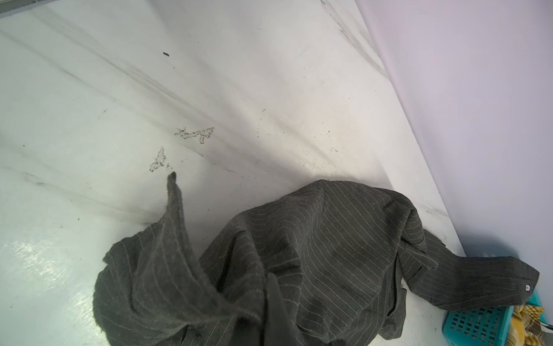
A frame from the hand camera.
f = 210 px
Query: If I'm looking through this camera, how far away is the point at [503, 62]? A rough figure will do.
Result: Looks like 0.37 metres.
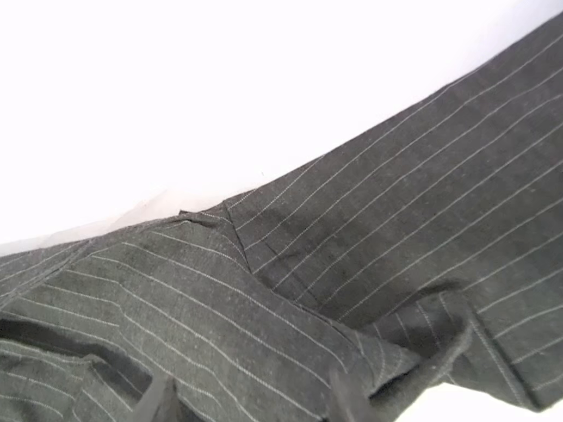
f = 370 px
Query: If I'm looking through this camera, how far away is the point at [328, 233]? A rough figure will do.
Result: Looks like 0.21 metres.
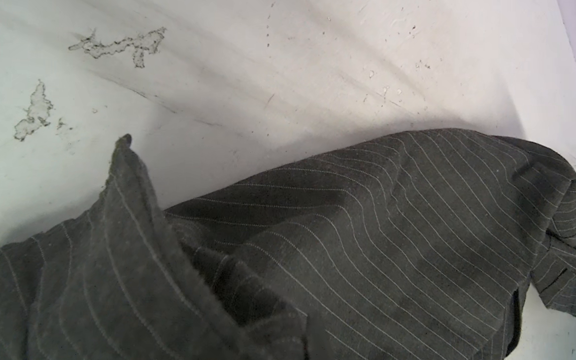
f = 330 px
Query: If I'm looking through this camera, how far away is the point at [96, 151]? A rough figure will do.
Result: Looks like 0.18 metres.
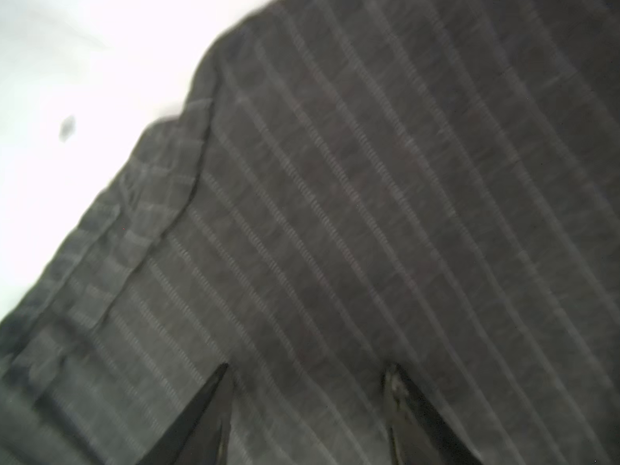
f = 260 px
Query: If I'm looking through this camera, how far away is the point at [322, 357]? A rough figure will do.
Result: Looks like 0.10 metres.
